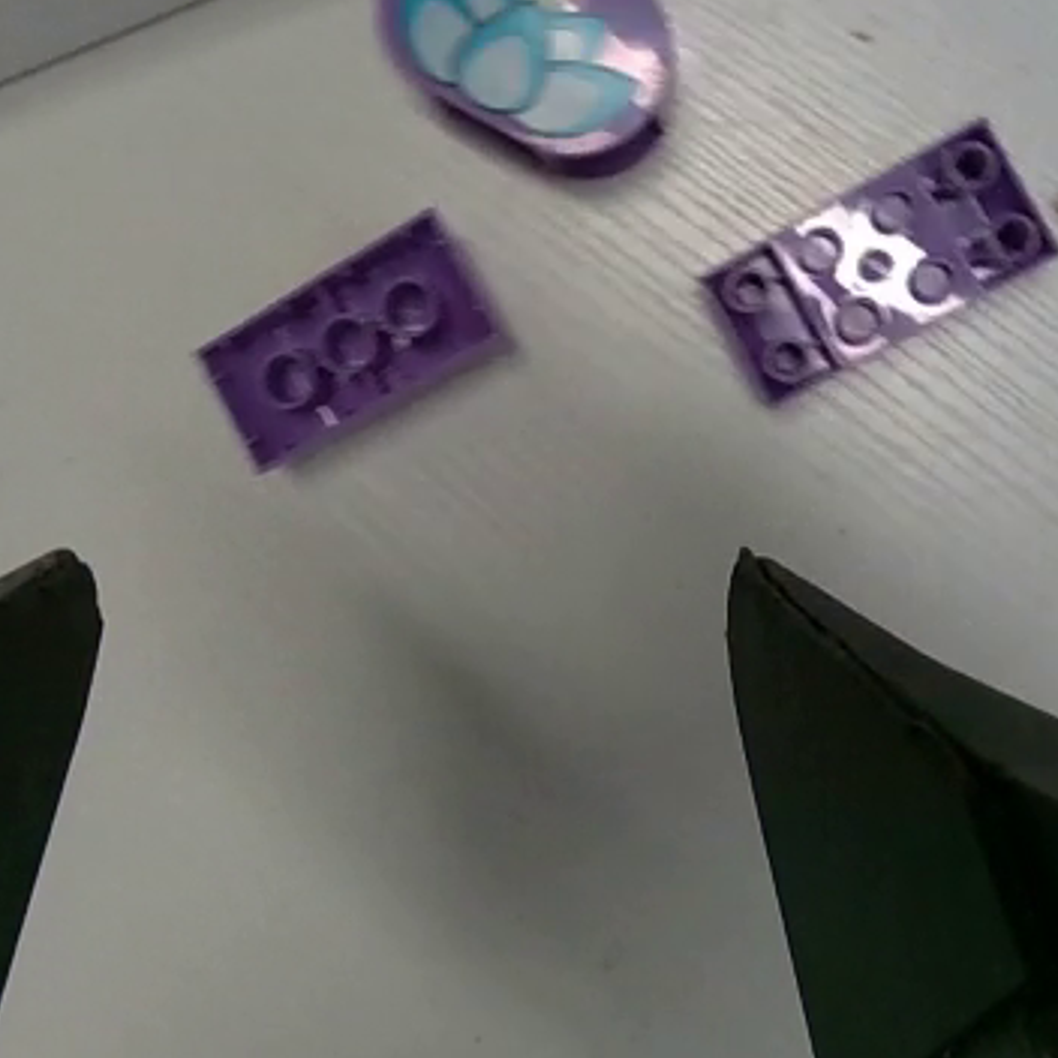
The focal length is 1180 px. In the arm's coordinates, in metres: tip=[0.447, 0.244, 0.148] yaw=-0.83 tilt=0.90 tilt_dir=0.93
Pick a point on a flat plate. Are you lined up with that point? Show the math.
Flat plate: at (888, 259)
Going straight down, the gripper lands at: (553, 517)
Gap right in the picture ≈ 0.070 m
Gap up in the picture ≈ 0.054 m
Picture right, in the arm's axes = (cos(yaw), sin(yaw)) = (cos(-0.83), sin(-0.83)) = (0.675, -0.738)
Picture up, in the arm's axes = (-sin(yaw), cos(yaw)) = (0.738, 0.675)
Move = gap right × picture right + gap up × picture up = 0.070 × (0.675, -0.738) + 0.054 × (0.738, 0.675) = (0.087, -0.015) m
Target = tip + move = (0.447, 0.244) + (0.087, -0.015) = (0.534, 0.229) m
Length of the move = √(0.087² + (-0.015)²) = 0.088 m
Lined up (within 0.02 m)? 0.088 ≥ 0.02, so no
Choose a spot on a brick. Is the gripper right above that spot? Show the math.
Brick: at (359, 341)
Going straight down, the gripper lands at: (553, 517)
Gap right in the picture ≈ -0.041 m
Gap up in the picture ≈ 0.039 m
Picture right, in the arm's axes = (cos(yaw), sin(yaw)) = (cos(-0.83), sin(-0.83)) = (0.675, -0.738)
Picture up, in the arm's axes = (-sin(yaw), cos(yaw)) = (0.738, 0.675)
Move = gap right × picture right + gap up × picture up = -0.041 × (0.675, -0.738) + 0.039 × (0.738, 0.675) = (0.001, 0.057) m
Target = tip + move = (0.447, 0.244) + (0.001, 0.057) = (0.448, 0.301) m
Length of the move = √(0.001² + 0.057²) = 0.057 m
Lined up (within 0.02 m)? 0.057 ≥ 0.02, so no
